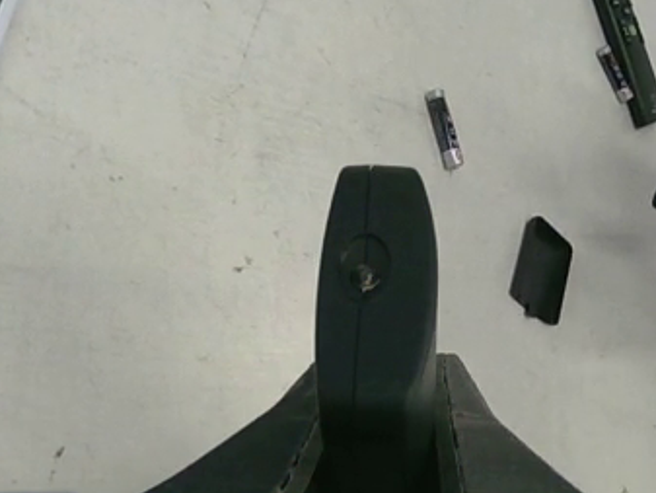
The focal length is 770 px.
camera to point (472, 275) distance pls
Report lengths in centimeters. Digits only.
40.8
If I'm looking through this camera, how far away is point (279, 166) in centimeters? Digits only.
34.4
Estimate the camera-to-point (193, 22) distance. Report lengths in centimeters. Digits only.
33.3
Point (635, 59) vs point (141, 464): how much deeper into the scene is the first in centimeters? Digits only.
27.6
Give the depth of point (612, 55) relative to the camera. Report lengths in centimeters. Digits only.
54.5
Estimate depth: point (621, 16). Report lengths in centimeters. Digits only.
55.4
